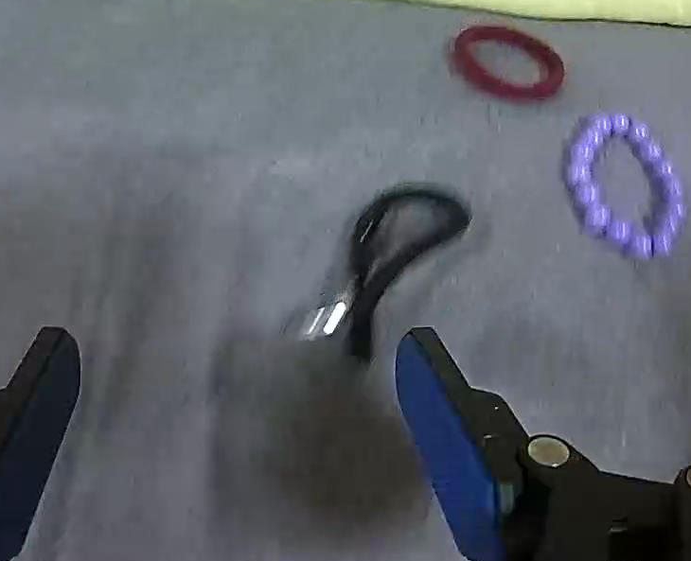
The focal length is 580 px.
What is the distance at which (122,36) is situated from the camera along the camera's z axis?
218 mm

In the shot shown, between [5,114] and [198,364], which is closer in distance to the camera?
[198,364]

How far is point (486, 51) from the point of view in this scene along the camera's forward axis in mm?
233

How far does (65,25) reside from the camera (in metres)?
0.218

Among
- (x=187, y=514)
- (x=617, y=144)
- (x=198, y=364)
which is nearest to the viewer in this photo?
(x=187, y=514)

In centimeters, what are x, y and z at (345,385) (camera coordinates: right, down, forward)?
(0.0, 2.9, 15.8)

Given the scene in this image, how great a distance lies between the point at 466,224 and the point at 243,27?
0.417 ft

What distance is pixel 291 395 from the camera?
15.5 centimetres

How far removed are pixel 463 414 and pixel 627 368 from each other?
10.1cm

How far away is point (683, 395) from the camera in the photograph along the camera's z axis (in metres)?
0.164

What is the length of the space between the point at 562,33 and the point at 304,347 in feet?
0.653

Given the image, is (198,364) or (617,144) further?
(617,144)

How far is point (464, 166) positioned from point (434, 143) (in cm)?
1.4

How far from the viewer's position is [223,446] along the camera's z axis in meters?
0.146

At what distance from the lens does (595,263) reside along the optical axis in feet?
0.607

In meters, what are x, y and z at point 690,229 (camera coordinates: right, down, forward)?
(0.135, -0.014, 0.198)

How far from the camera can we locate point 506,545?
0.074 metres

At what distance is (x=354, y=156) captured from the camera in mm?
197

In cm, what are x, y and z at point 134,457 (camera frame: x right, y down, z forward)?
(-5.3, 4.8, 14.1)

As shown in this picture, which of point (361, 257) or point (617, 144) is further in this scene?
point (617, 144)

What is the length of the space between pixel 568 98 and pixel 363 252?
121 millimetres

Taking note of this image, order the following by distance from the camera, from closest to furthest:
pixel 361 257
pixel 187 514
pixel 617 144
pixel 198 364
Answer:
pixel 187 514
pixel 198 364
pixel 361 257
pixel 617 144

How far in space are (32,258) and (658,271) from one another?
21.0 cm
